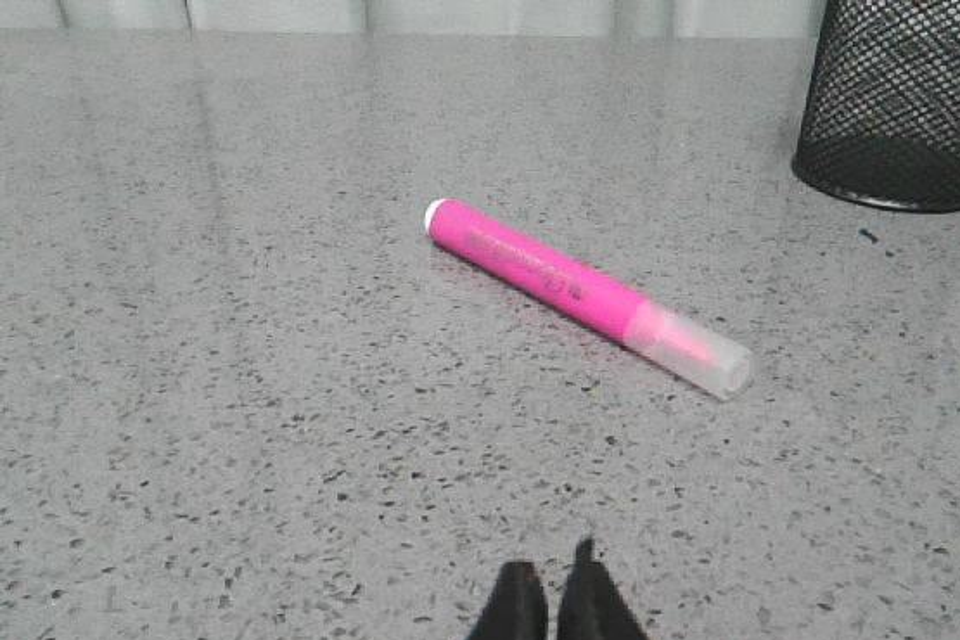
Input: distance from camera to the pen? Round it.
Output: 25 centimetres, roughly.
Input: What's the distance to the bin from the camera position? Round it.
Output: Estimated at 33 centimetres.
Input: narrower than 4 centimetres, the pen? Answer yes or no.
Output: yes
